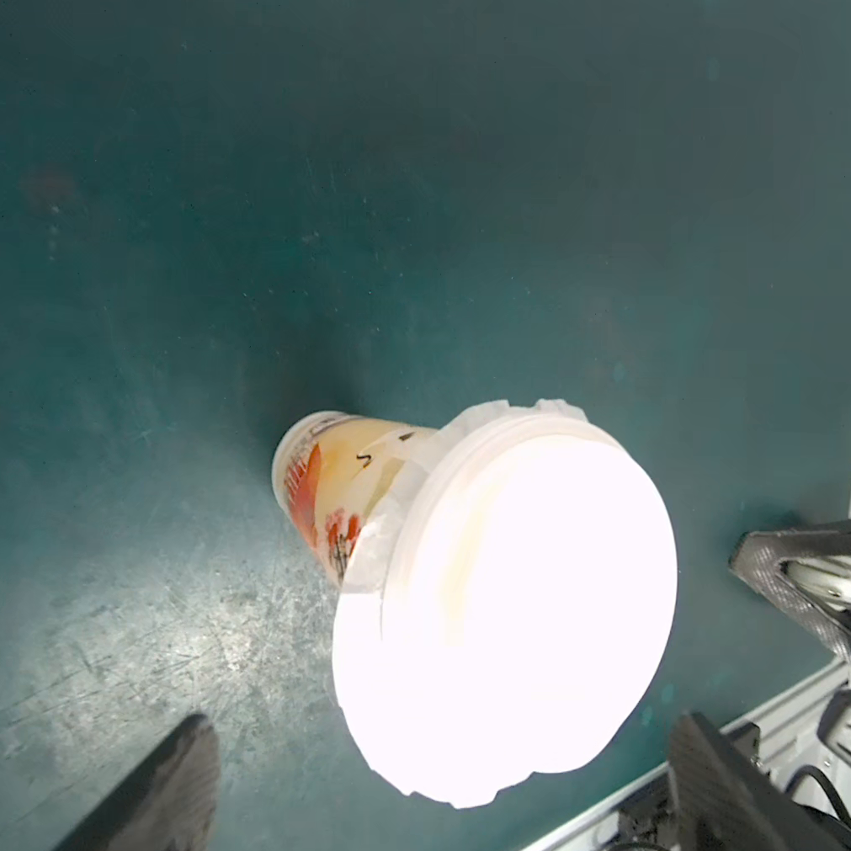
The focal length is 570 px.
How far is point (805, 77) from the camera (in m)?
0.456
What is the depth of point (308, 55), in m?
0.263
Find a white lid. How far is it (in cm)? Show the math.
Position in the image: (497, 652)
Opposite edges: (379, 772), (625, 452)
Size in pixels = sqrt((625 - 379)^2 + (772 - 452)^2) = 404 px
True size ≈ 9.6 cm
Distance = focal length * true size / size in pixels = 570 * 9.6 / 404 = 13.5 cm
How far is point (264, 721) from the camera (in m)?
0.304
